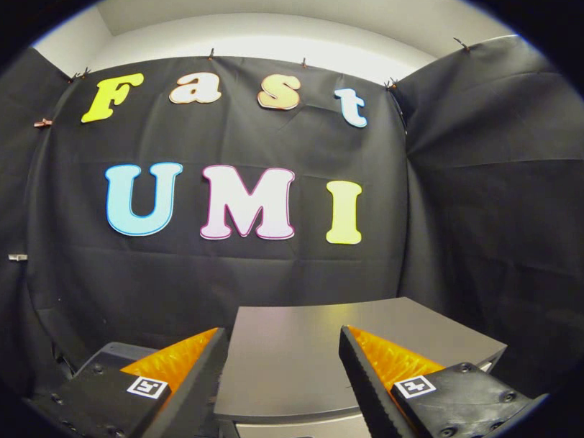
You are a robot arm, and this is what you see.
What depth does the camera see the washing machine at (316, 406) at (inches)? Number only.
6.0
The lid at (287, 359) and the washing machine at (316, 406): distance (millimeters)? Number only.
96
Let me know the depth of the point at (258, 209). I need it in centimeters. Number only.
87.6
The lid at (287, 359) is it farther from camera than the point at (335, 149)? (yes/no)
No.
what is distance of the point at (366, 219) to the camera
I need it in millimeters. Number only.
1002
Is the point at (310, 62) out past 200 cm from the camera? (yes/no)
No.
